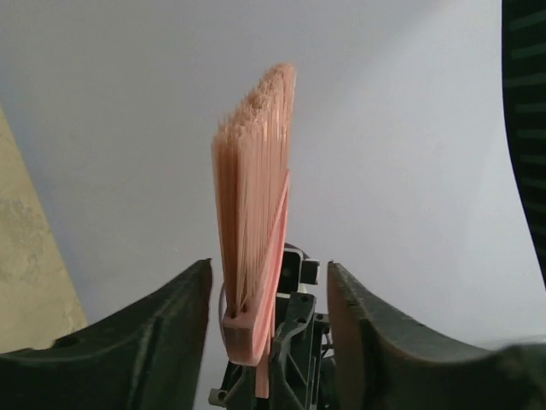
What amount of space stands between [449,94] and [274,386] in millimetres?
683

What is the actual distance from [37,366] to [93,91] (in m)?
0.643

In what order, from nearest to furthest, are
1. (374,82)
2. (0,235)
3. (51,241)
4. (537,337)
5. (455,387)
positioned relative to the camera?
(455,387), (0,235), (51,241), (374,82), (537,337)

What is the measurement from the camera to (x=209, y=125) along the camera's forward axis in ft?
2.082

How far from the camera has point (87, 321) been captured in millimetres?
652

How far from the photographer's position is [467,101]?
719 millimetres

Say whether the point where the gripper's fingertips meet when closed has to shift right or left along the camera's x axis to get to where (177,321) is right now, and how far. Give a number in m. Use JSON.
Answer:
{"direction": "left", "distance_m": 0.023}

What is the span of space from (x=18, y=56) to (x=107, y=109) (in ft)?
0.471

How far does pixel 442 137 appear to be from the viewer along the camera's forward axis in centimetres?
72.0

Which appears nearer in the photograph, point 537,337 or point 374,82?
point 374,82

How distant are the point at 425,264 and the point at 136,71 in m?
0.661

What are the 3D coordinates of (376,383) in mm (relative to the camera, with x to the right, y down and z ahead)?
(19, 33, 67)

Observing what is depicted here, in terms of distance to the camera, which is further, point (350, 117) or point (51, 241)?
point (350, 117)

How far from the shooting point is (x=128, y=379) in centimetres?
6.7

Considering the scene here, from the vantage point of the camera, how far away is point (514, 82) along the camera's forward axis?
1.926 m

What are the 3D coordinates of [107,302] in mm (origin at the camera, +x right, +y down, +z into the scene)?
(-291, 173, 656)

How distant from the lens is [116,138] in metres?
0.614

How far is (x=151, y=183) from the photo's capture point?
0.635m

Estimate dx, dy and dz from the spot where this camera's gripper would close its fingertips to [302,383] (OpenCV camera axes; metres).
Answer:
(0.023, 0.102, 0.111)

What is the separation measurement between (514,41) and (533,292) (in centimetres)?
160.4

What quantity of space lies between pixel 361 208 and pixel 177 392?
64.6 centimetres

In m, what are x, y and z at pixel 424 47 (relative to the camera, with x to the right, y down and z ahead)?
(0.287, -0.298, 0.681)

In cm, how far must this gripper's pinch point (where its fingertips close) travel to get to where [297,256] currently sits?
21.4

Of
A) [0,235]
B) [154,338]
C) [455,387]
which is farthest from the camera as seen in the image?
[0,235]

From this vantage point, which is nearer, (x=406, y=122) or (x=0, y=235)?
(x=0, y=235)

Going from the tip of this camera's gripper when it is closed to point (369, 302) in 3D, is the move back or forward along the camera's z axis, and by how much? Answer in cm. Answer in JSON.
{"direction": "back", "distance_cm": 5.0}

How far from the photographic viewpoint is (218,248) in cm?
67.3
